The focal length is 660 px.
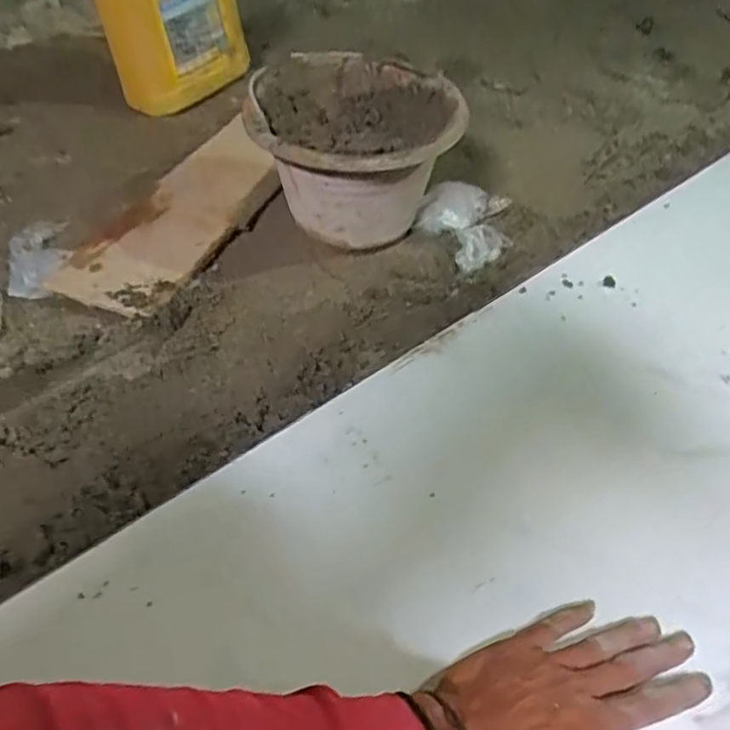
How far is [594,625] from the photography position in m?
0.460

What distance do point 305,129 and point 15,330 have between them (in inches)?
14.92

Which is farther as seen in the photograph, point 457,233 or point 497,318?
point 457,233

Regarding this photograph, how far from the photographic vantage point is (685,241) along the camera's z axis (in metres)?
0.829

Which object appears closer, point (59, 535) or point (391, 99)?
point (59, 535)

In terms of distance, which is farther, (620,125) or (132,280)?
(620,125)

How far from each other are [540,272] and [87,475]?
0.525m

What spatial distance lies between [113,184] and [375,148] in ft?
1.636

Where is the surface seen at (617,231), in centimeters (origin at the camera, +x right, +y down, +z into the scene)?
(32.1, -16.9, 84.1)

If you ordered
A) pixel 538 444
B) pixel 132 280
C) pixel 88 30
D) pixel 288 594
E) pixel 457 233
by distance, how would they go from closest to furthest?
pixel 288 594 → pixel 538 444 → pixel 132 280 → pixel 457 233 → pixel 88 30

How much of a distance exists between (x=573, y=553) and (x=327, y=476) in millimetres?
200

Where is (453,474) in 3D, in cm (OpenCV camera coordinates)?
(7.2, 9.0, 54.2)

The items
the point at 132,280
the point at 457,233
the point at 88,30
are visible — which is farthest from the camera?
the point at 88,30

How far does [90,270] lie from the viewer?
76.9 centimetres

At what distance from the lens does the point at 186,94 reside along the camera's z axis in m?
1.117

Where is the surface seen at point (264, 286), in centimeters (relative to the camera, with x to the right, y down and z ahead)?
(-12.2, -9.5, 80.1)

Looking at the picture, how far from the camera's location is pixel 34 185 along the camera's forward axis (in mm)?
985

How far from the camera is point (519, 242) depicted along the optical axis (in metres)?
0.842

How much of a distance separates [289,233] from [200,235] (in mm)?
117

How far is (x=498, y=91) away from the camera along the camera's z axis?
1.185 m

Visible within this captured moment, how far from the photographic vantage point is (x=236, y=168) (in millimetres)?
950

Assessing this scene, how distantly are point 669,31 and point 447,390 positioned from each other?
1.264m

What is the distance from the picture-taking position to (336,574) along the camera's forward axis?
47.2 centimetres
